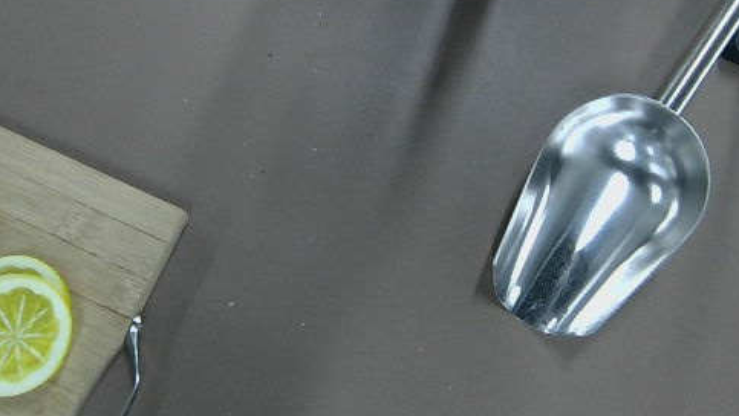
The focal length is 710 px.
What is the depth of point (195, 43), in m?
0.450
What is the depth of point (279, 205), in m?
0.426
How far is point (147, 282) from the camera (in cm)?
39.1
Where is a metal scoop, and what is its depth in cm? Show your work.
Position in the image: (615, 191)
Opposite edges: (584, 105), (698, 219)
Span in the image = sqrt((698 - 584)**2 + (219 - 105)**2) = 161 px
Real span ~ 9.2 cm
Distance = focal length * real span / span in the image = 710 * 9.2 / 161 = 40.6 cm
